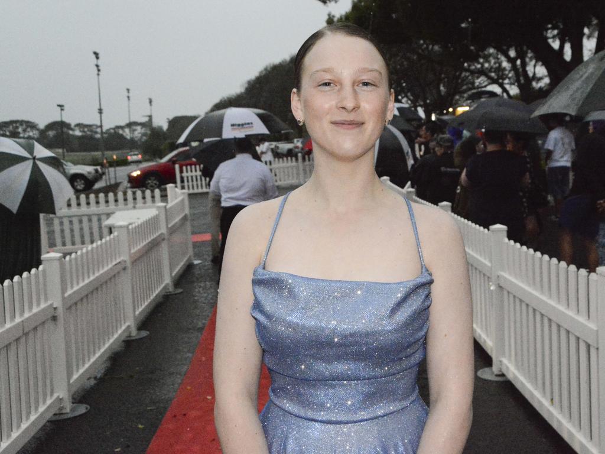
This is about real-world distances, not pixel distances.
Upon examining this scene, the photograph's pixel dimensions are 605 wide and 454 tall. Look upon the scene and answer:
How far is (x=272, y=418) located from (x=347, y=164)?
71 centimetres

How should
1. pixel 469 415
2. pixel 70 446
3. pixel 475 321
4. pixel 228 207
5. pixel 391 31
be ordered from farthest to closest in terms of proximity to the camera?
pixel 391 31 → pixel 228 207 → pixel 475 321 → pixel 70 446 → pixel 469 415

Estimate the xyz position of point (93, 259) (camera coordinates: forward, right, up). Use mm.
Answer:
(6785, -1944, -300)

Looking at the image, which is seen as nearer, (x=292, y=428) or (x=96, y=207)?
(x=292, y=428)

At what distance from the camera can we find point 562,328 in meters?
4.68

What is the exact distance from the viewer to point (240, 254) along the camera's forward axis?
193cm

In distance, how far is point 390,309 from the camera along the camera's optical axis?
1.78 m

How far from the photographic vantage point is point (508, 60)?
30.0 meters

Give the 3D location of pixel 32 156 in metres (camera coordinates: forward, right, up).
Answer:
(7.89, -2.92, 0.76)

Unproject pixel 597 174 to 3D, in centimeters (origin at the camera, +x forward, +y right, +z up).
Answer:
(740, 299, 54)

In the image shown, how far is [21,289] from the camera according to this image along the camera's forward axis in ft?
16.8

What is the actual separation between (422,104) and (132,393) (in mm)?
48073

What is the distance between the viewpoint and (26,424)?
513 centimetres

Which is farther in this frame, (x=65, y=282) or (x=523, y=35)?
(x=523, y=35)

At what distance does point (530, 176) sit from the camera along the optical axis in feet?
26.7

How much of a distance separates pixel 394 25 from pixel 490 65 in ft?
48.7

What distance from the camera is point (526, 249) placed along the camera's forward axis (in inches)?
213

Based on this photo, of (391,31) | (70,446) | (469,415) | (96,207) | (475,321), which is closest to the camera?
(469,415)

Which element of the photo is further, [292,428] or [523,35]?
[523,35]

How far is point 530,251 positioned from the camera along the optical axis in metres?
5.29

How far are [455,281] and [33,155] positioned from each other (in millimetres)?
6978

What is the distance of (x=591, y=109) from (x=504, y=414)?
2.37 m

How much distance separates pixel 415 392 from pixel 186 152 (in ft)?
91.0
